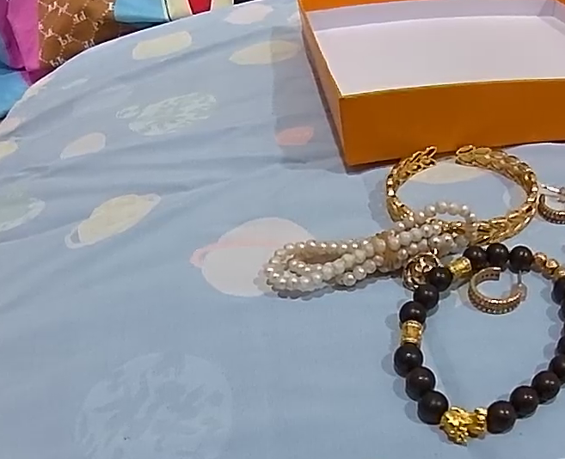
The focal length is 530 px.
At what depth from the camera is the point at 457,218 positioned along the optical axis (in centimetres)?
17.8

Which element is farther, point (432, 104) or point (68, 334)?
point (432, 104)

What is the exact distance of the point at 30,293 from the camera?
0.661 feet

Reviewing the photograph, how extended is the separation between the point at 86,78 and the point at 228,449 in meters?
0.355

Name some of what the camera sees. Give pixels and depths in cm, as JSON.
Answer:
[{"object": "empty orange box", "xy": [519, 107], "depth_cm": 20.6}]

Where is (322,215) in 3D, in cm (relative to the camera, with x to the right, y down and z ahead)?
(1.5, -0.5, 20.1)

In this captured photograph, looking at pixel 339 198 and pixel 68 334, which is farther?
pixel 339 198

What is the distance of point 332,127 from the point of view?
0.836ft

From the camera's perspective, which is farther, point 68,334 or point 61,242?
point 61,242

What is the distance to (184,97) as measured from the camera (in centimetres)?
31.7

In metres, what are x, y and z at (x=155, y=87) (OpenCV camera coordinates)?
(-0.086, -0.097, 0.342)

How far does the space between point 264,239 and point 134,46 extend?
319mm

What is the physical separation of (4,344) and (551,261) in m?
0.198

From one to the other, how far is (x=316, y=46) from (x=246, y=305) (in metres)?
0.154

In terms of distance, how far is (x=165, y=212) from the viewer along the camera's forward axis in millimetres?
224

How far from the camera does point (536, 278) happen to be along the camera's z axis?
157mm

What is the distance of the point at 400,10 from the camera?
371 mm

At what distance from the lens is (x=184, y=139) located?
0.892 feet
